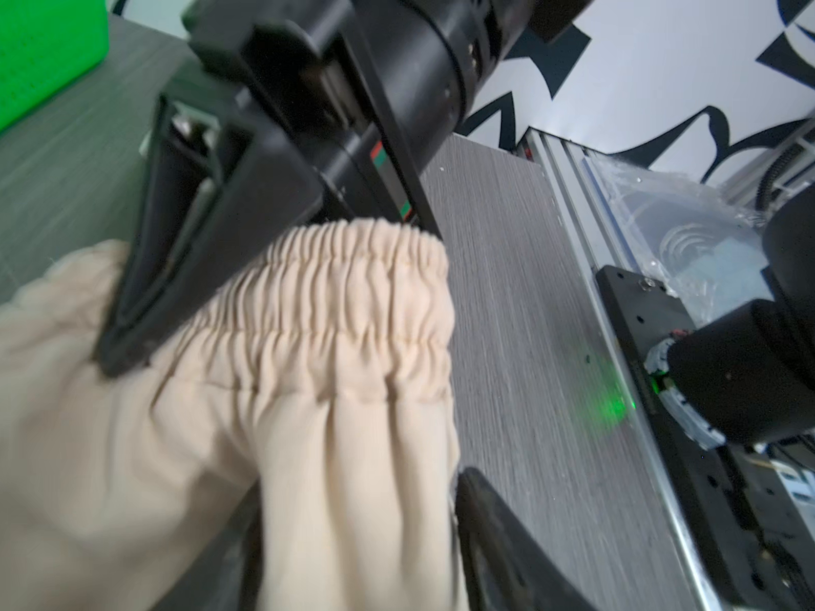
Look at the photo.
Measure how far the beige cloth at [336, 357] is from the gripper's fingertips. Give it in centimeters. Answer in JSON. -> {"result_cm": 3.9}
